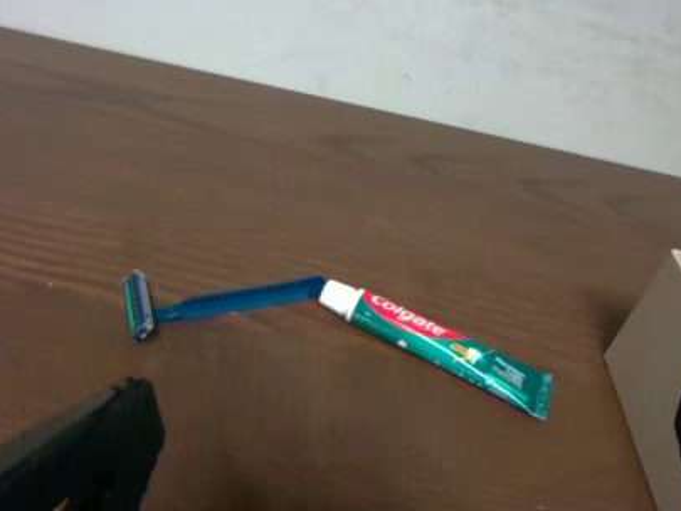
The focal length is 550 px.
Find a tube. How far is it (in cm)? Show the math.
Location: (520, 384)
Edges: (324, 286), (547, 397)
Size in the image = √((547 − 324)² + (397 − 286)²) = 249 px
Physical size ≈ 14.5 cm
Distance = focal length × physical size ÷ size in the image = 550 × 14.5 ÷ 249 = 32.0 cm
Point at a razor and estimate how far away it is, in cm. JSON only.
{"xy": [227, 301], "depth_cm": 32.3}
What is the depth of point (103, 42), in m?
0.580
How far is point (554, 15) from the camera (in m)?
0.558
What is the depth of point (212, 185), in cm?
42.3
